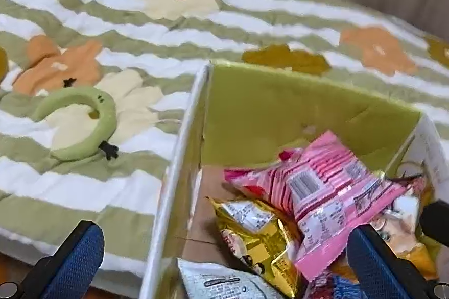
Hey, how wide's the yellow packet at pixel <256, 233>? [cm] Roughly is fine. 5 cm.
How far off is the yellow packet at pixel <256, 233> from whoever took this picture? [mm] 253 mm.
